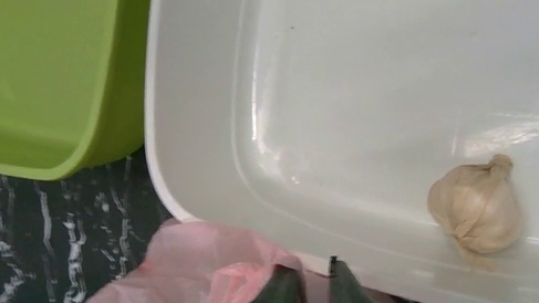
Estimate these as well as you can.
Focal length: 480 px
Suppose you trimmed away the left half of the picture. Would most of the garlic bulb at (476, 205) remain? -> yes
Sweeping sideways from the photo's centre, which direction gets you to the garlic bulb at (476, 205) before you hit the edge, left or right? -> right
